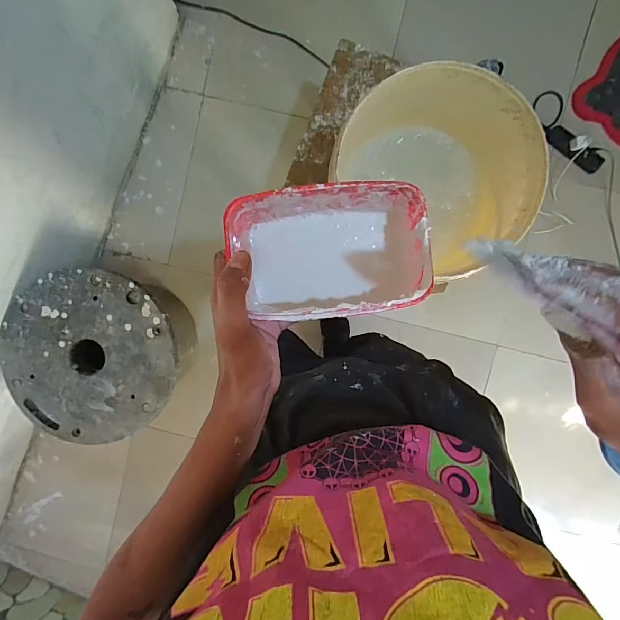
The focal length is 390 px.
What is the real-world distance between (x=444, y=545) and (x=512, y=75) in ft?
4.909

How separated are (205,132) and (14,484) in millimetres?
1507

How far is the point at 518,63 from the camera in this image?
1.270 m

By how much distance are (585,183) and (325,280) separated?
4.454ft

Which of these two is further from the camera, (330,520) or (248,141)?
(248,141)

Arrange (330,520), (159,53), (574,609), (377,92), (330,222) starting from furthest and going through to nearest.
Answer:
(159,53) → (377,92) → (330,222) → (330,520) → (574,609)

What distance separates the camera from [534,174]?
1.906ft

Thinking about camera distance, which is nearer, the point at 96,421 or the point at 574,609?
the point at 574,609

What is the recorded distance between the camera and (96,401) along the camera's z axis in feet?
3.686

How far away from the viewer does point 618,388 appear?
0.223 metres

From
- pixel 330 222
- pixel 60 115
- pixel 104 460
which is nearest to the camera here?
pixel 330 222

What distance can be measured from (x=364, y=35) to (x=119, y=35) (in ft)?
2.486

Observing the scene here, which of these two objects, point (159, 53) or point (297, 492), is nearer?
point (297, 492)

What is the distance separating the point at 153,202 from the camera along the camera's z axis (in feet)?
4.648

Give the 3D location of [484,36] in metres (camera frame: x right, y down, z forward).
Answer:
(0.562, -0.878, 1.266)

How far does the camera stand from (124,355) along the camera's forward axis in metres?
1.109

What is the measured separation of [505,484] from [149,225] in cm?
140.7

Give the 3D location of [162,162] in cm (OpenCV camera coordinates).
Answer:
(-52.3, -52.3, 139.9)

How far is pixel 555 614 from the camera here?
0.648 feet

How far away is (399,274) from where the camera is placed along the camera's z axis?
0.365 metres

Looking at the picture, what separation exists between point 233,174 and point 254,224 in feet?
3.883

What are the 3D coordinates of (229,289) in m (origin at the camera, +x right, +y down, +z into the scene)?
(-0.058, -0.015, 0.285)

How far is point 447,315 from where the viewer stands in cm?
134.5
